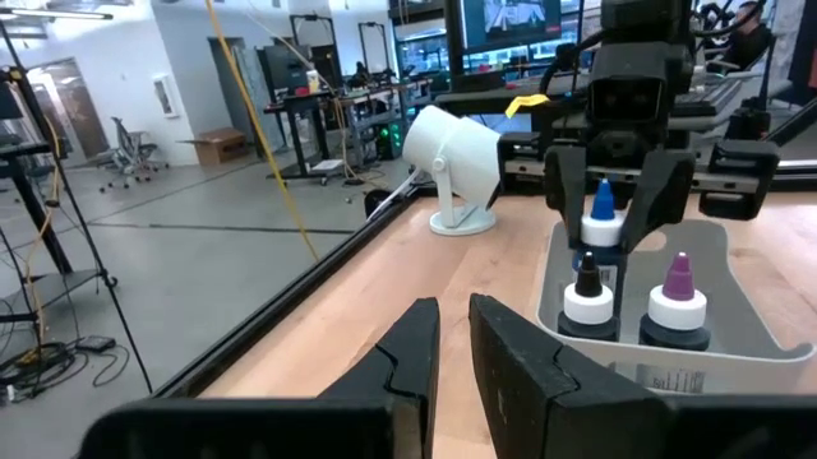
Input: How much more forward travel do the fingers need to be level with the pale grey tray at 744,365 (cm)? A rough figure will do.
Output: approximately 8 centimeters
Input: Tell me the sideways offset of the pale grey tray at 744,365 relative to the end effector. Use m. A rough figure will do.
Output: 0.16 meters to the right
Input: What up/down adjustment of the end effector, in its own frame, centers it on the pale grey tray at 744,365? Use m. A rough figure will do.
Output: 0.08 meters down
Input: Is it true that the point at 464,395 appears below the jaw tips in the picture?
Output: yes
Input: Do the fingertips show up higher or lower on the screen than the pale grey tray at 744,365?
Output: higher
